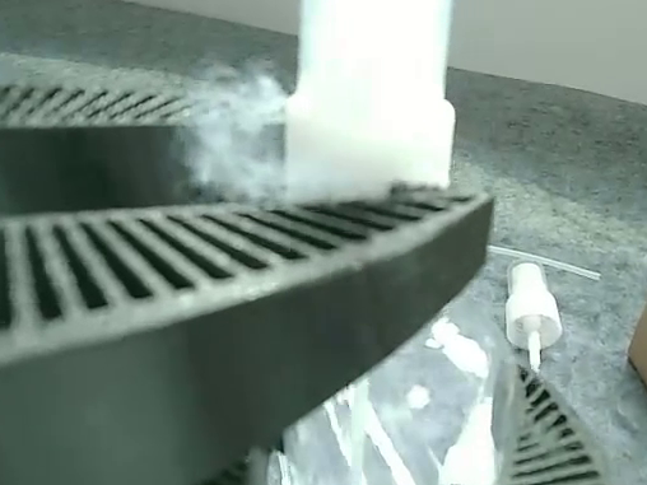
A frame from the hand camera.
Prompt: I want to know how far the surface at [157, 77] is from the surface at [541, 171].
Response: 12.5 inches

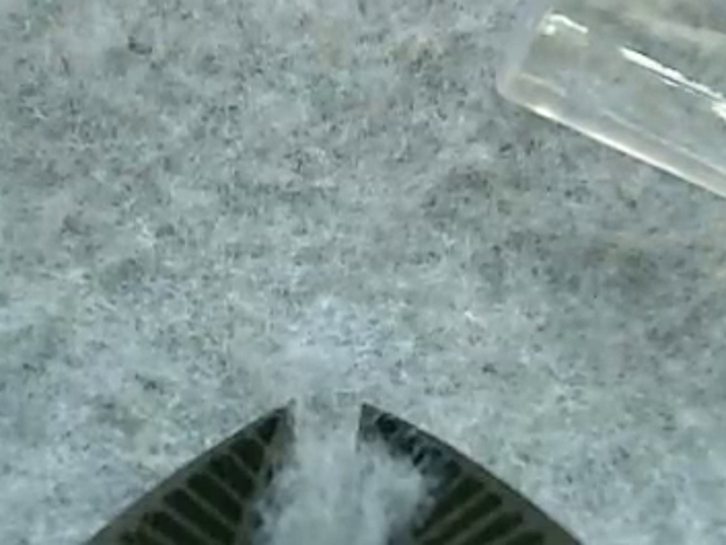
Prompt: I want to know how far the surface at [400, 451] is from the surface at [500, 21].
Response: 2.6 inches

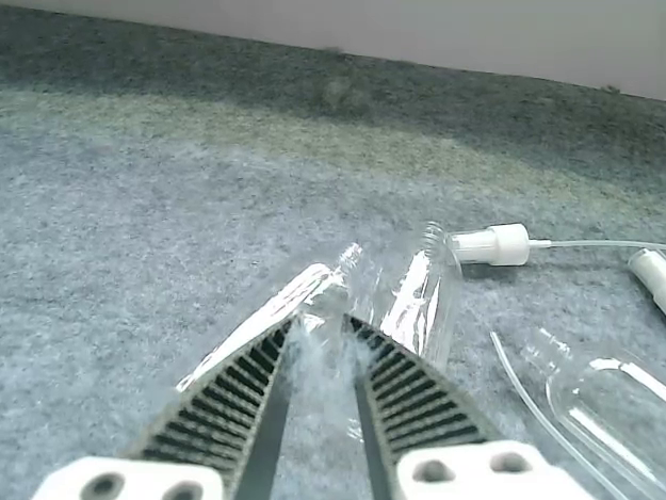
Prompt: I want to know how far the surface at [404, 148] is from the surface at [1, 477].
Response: 11.3 inches

